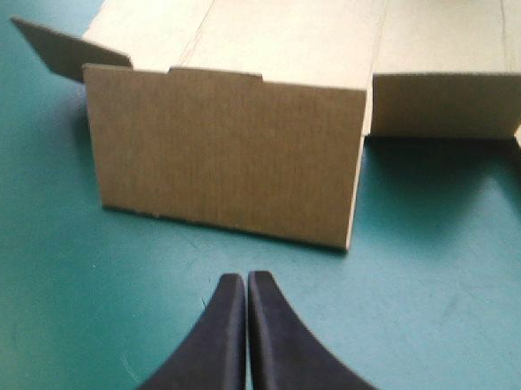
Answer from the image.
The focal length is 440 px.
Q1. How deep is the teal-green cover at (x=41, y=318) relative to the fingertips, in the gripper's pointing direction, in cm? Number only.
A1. 10

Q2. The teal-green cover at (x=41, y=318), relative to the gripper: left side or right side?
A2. left

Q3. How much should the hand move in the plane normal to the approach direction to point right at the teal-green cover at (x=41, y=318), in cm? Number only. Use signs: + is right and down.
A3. -11, 8

